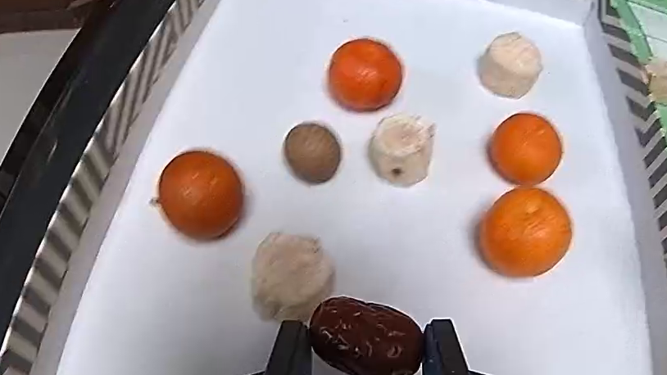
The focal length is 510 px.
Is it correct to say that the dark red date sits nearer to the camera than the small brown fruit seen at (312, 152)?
yes
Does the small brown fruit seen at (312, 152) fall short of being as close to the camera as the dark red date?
yes
